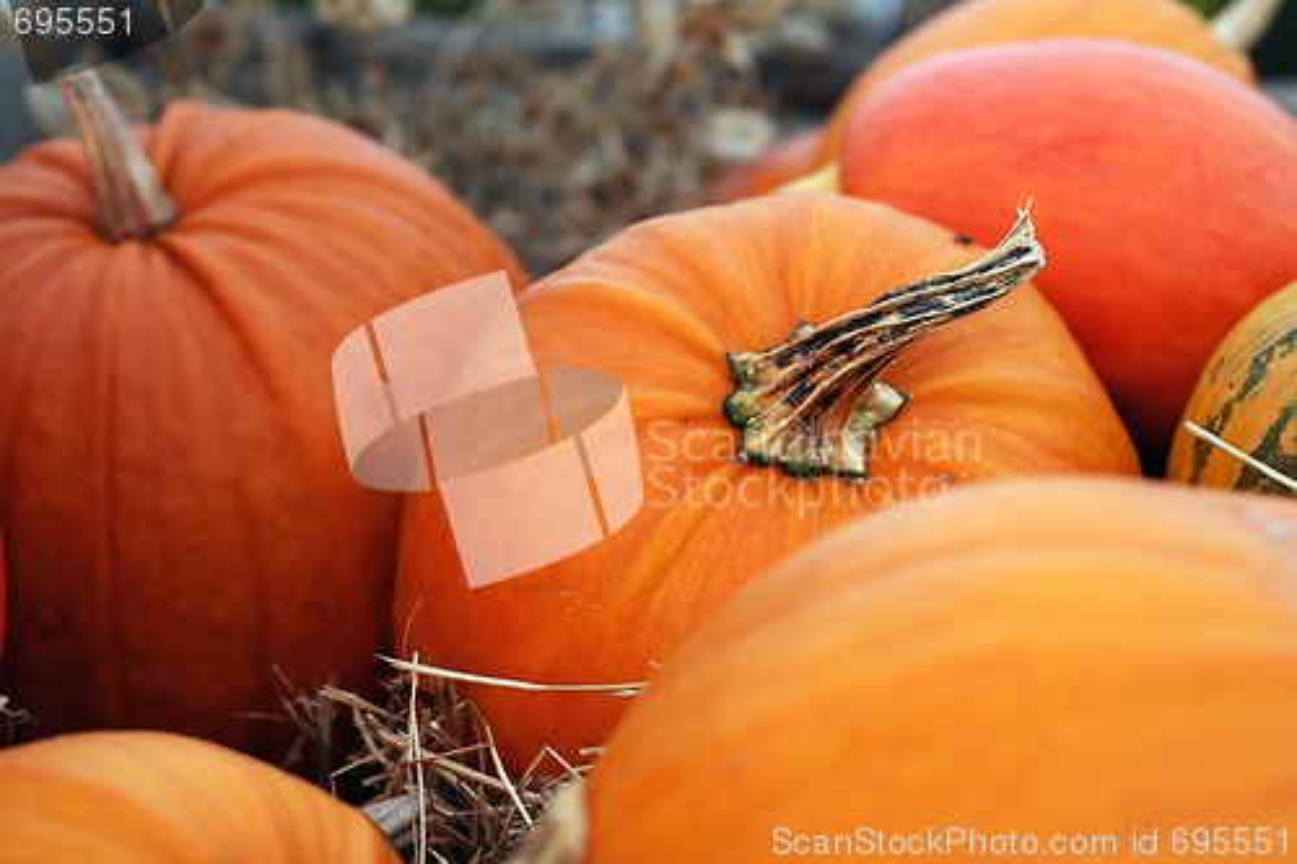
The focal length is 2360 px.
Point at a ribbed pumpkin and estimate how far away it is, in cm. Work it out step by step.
Pixel: (693, 442)
Edges: (403, 649), (1020, 250)
Span in the image = sqrt((1020 - 403)**2 + (649 - 250)**2) = 735 px
Physical span ~ 25.1 cm
Depth = focal length * physical span / span in the image = 2360 * 25.1 / 735 = 80.6 cm
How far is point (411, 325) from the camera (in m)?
0.927
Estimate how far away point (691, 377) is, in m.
0.805
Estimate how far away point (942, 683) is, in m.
0.576
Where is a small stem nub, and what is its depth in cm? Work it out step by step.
Pixel: (846, 361)
Edges: (740, 452), (1033, 234)
Span in the image = sqrt((1033 - 740)**2 + (452 - 234)**2) = 365 px
Physical span ~ 12.0 cm
Depth = focal length * physical span / span in the image = 2360 * 12.0 / 365 = 77.6 cm
